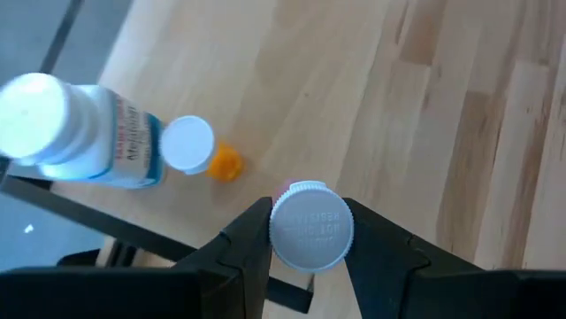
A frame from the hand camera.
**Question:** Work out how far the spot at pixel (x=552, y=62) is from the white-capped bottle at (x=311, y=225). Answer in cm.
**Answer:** 40.5 cm

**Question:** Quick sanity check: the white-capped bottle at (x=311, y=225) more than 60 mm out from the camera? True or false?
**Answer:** True

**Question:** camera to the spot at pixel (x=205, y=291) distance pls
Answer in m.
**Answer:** 0.035 m

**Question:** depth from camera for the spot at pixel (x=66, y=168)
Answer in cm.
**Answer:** 13.6 cm

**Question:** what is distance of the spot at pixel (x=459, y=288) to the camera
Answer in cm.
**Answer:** 4.6 cm

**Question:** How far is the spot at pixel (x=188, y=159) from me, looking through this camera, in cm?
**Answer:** 13.2 cm

